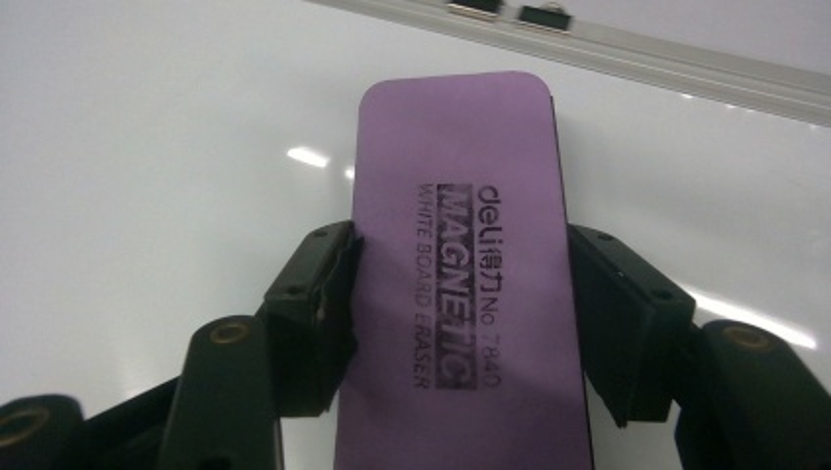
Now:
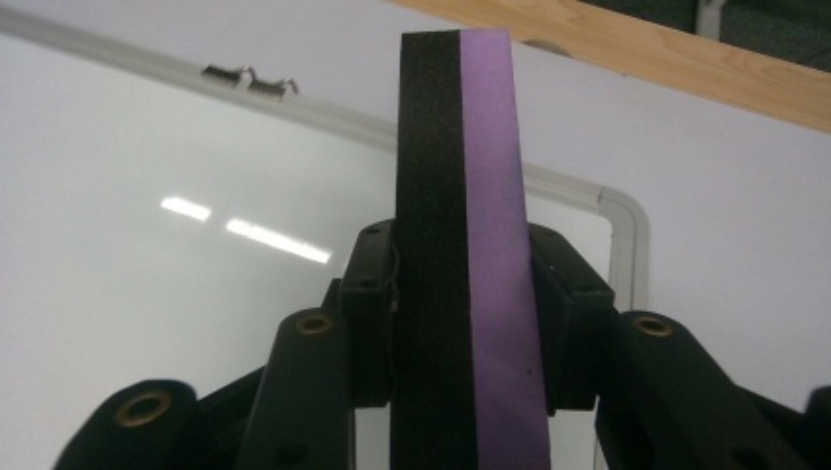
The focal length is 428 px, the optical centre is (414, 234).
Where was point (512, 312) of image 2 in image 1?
moved
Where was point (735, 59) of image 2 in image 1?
out of view
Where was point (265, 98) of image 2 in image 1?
[540, 33]
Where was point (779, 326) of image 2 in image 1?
out of view
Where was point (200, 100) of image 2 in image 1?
[450, 44]
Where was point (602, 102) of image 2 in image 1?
out of view
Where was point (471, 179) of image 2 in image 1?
moved
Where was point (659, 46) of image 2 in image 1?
out of view
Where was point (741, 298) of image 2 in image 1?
out of view
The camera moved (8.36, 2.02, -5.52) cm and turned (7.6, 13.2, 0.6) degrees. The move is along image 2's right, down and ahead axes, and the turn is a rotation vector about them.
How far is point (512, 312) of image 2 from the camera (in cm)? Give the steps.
Match in image 1: it moved, so can't triangulate
Depth ≈ 8.5 cm
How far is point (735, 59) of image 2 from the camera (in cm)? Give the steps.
Match in image 1: out of view, so can't triangulate
Depth ≈ 32.4 cm
